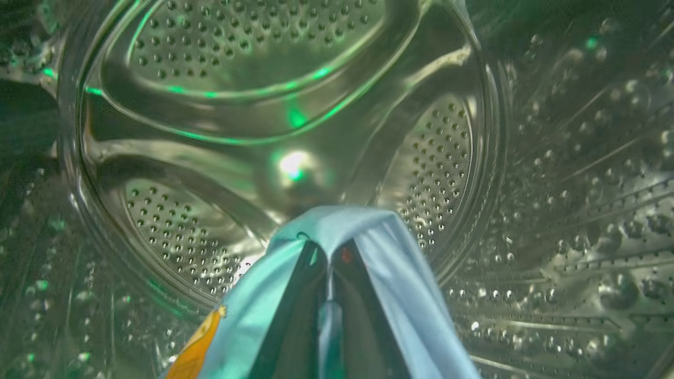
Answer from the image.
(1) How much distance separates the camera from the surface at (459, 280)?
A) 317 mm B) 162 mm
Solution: A
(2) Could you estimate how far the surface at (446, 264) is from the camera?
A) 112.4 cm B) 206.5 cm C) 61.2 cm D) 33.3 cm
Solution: D
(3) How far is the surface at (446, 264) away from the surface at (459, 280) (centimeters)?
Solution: 2.5 cm
